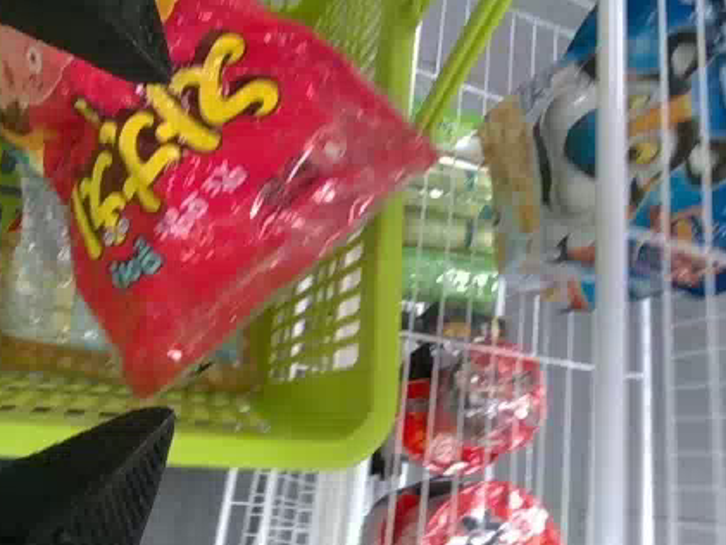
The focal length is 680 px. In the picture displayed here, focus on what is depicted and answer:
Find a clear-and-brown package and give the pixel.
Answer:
(33,292)

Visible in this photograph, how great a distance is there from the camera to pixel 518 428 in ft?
1.942

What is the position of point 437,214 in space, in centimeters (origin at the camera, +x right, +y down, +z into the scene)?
(8.8, -6.9, 80.0)

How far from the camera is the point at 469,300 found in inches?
31.40

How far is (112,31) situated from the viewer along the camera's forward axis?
14.4 centimetres

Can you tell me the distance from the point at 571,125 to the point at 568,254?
96 millimetres

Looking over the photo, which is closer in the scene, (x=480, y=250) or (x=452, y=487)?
(x=452, y=487)

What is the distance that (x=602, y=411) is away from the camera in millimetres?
237

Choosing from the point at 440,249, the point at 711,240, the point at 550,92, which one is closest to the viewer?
the point at 711,240

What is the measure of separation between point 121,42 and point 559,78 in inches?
16.83

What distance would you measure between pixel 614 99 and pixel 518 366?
1.200 feet

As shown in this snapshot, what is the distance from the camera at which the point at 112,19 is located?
0.459ft

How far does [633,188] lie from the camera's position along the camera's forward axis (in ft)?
1.444

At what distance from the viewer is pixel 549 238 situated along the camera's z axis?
1.619 feet

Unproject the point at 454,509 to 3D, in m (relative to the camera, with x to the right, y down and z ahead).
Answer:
(0.076, 0.196, 0.565)

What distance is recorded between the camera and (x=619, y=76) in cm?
27.4

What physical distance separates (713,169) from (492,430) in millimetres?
295

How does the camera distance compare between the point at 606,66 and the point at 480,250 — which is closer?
the point at 606,66

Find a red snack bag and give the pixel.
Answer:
(207, 152)
